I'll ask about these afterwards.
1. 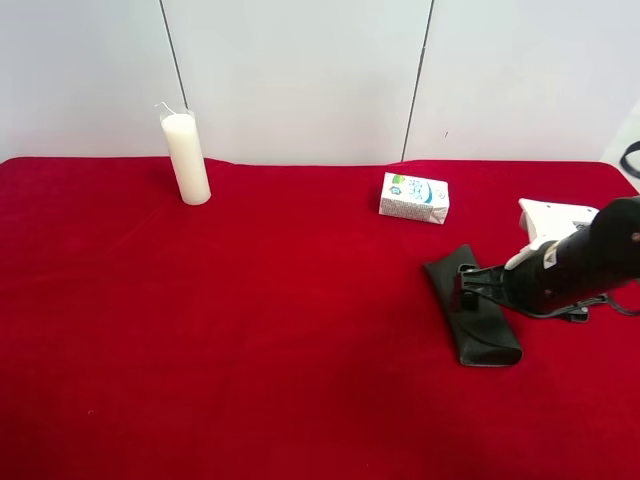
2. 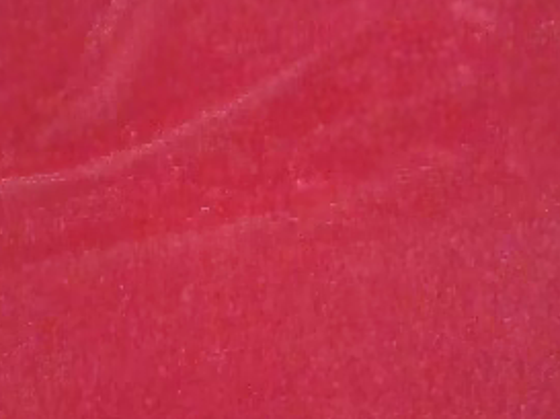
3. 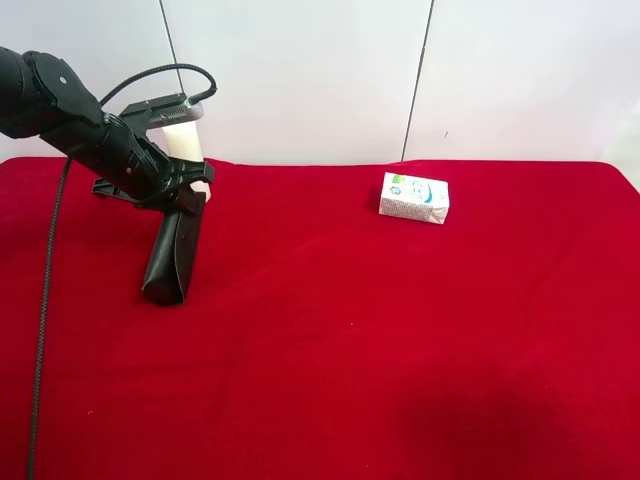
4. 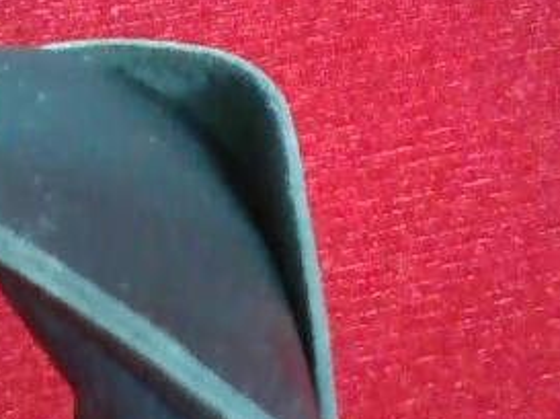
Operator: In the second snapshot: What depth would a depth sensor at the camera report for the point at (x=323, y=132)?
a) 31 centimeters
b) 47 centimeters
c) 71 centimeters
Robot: b) 47 centimeters
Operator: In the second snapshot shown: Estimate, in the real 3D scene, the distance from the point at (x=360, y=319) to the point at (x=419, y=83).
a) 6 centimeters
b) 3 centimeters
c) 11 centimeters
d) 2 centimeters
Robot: c) 11 centimeters
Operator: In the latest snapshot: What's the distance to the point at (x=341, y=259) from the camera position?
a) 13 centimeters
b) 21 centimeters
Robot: b) 21 centimeters
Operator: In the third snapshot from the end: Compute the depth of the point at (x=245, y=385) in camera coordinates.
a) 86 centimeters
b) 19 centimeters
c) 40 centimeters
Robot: c) 40 centimeters
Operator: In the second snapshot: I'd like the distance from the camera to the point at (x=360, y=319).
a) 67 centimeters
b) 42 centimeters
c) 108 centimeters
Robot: b) 42 centimeters
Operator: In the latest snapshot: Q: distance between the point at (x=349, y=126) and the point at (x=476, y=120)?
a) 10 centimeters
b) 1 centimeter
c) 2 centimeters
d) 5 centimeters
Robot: c) 2 centimeters
